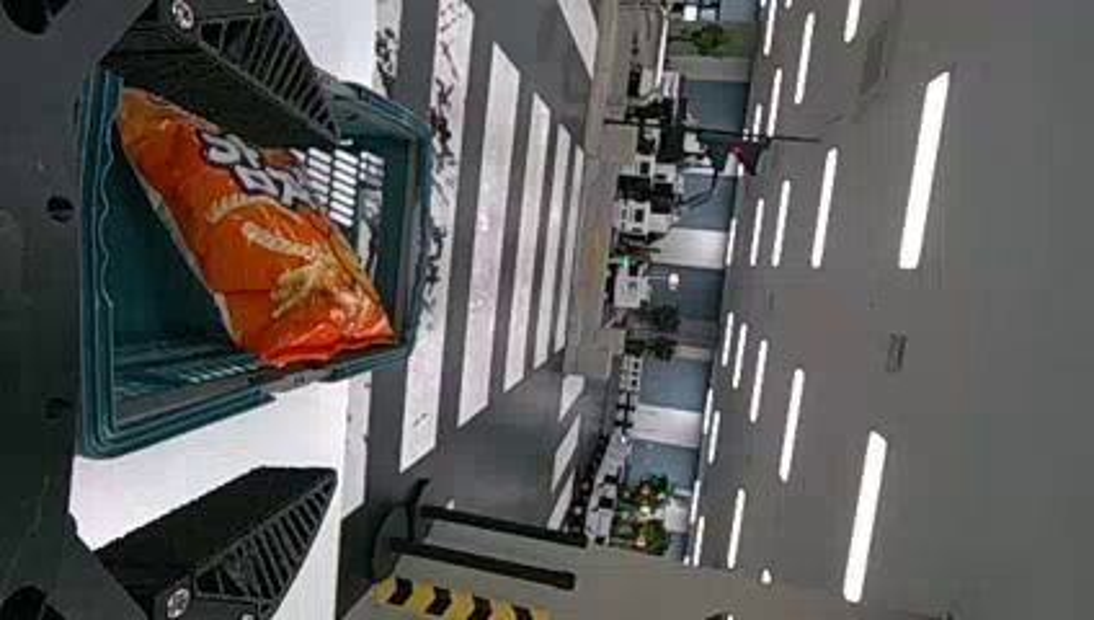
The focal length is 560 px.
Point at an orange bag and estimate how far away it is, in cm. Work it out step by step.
Position in the image: (267, 251)
Endpoints: (187, 258), (305, 188)
Size in the image = sqrt((305 - 187)**2 + (258 - 188)**2) = 137 px
Actual size ~ 9.5 cm
Depth = focal length * actual size / size in the image = 560 * 9.5 / 137 = 38.8 cm
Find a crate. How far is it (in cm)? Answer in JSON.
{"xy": [143, 409], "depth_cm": 25.2}
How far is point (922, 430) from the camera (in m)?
3.284
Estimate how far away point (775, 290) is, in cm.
812.0
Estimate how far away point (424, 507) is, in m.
2.912
